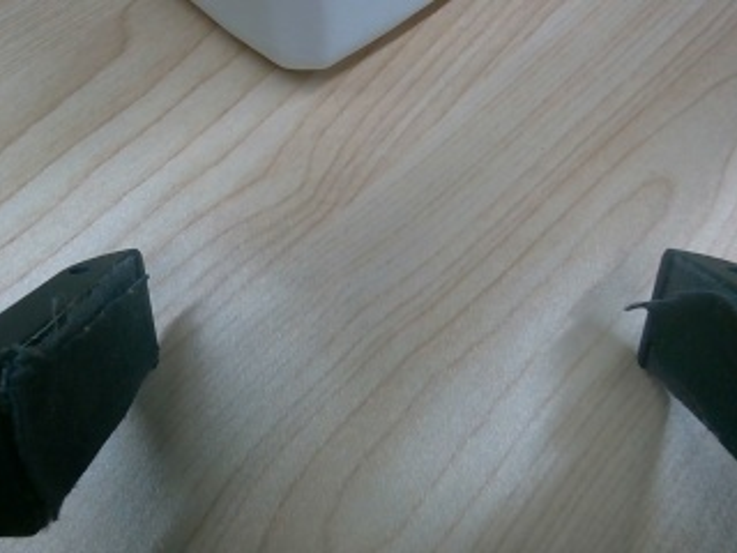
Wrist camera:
Input: I'd like the distance from the camera to pixel (199, 349). [cm] No need to be exact. Tell me briefly.
Output: It's 10 cm away.
Input: How much distance separates the camera from pixel (293, 291)? [cm] No need to be exact. Tell me briefly.
Output: 10 cm, roughly.
Input: Compute the depth of pixel (599, 309) in camera coordinates. [cm] No need to be exact. Tell me briefly.
Output: Depth: 10 cm.
Input: What is the Euclidean distance between pixel (528, 485) and pixel (199, 349)? [cm] No need to be exact. Tell me briefly.
Output: Straight line: 7 cm.
Input: Depth of pixel (157, 309) from the viewer? [cm] No need to be exact. Tell me briefly.
Output: 10 cm or so.
Input: Pixel (599, 309) to pixel (157, 309), how far? [cm] No need to be exact. Tell me briefly.
Output: Looks like 9 cm.
Input: From the camera, how far is pixel (88, 512)? [cm] No need to be exact. Tell me briefly.
Output: Somewhere near 9 cm.
Input: Please give distance of pixel (293, 291) from pixel (88, 512). [cm] No need to be exact. Tell me briefly.
Output: About 5 cm.
